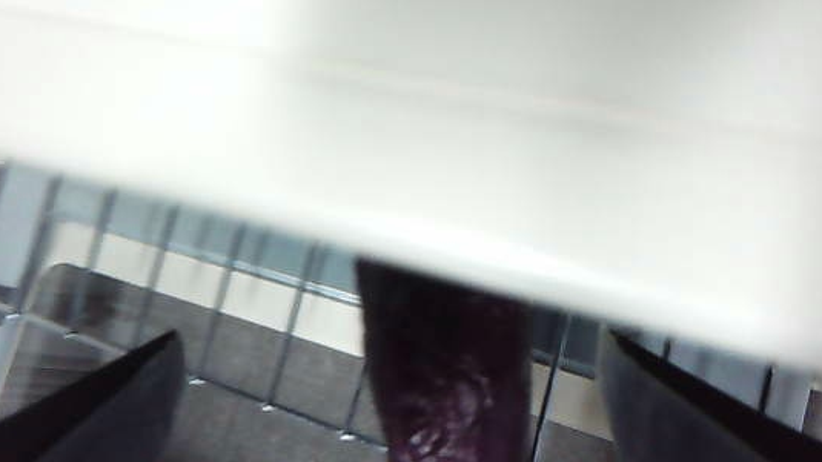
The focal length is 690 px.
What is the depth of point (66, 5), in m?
0.06
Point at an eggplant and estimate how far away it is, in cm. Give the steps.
Position in the image: (444, 344)
Edge pixels: (383, 423), (527, 423)
Apparent span = 527 - 383 = 144 px
Real span ≈ 2.6 cm
Depth = focal length * real span / apparent span = 690 * 2.6 / 144 = 12.5 cm
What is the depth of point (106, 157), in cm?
5.6
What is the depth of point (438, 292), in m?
0.12
